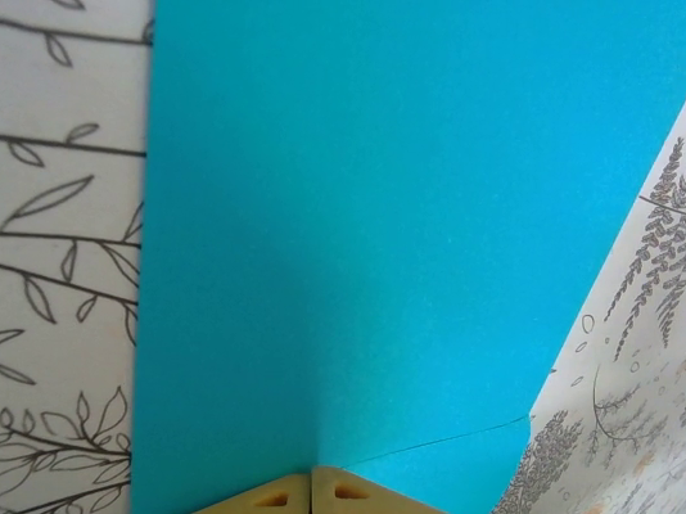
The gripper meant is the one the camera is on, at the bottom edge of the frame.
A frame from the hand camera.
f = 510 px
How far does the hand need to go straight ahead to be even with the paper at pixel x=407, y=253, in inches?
0.3 in
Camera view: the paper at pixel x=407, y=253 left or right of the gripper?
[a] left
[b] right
[b] right
